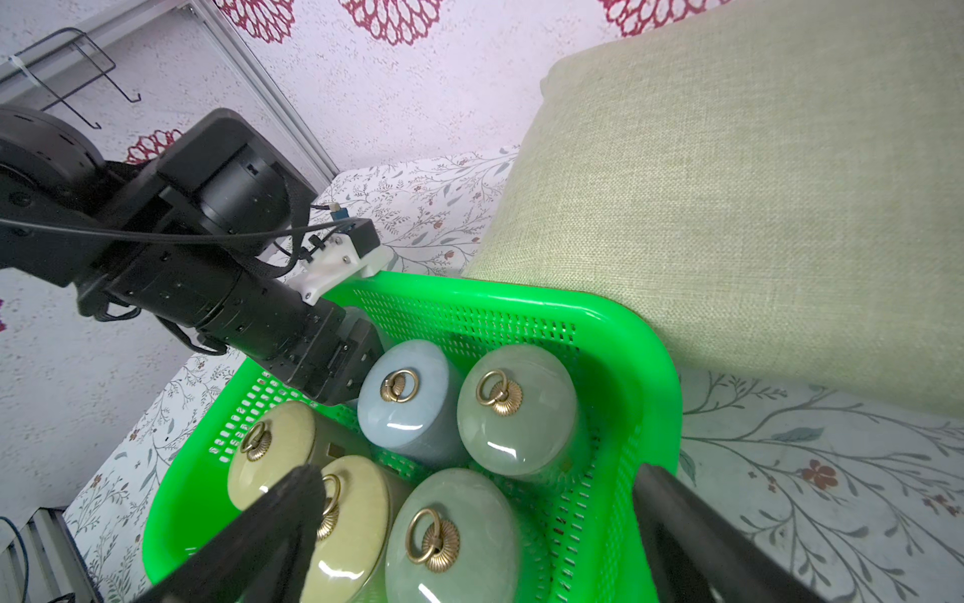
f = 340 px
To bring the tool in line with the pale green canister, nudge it left.
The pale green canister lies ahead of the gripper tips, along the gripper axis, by 4.3cm.
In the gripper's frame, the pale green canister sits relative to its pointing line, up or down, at 9.8cm down.
